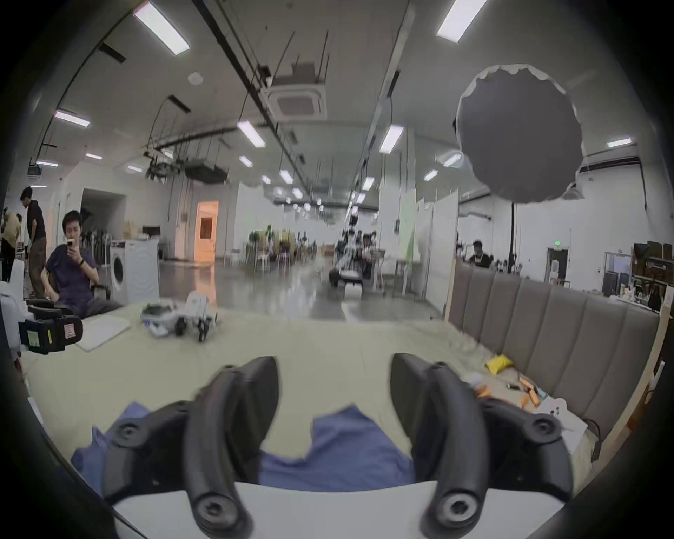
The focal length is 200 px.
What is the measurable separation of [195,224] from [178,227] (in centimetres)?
69.7

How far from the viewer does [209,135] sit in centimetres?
372.3

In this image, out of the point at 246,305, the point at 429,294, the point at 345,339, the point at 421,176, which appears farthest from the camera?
the point at 421,176

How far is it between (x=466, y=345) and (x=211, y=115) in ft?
22.839

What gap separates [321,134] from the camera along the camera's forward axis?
5683mm

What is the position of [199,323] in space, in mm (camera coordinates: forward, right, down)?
(690, -576, 221)

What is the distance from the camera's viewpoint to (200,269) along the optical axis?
484.2 centimetres

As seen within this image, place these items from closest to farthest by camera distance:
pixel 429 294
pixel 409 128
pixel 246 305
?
pixel 246 305 < pixel 429 294 < pixel 409 128

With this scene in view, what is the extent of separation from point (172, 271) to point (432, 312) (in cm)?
614.2

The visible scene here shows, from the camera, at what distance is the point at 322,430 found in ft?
1.176

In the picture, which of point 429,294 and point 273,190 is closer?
point 429,294

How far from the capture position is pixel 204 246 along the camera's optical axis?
244.33 inches

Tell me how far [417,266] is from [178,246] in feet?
24.754

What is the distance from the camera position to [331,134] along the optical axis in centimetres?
563.7

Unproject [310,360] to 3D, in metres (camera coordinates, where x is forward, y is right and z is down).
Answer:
(0.657, -0.094, 0.322)

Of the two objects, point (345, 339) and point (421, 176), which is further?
point (421, 176)

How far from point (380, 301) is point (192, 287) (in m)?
3.456

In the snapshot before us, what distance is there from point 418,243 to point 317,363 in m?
3.764

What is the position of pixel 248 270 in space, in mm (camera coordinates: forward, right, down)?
(5293, -2507, 6)

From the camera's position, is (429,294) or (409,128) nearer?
(429,294)

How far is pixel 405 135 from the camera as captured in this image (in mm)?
5257

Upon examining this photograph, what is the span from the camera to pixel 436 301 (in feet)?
9.310

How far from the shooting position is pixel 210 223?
243.81 inches
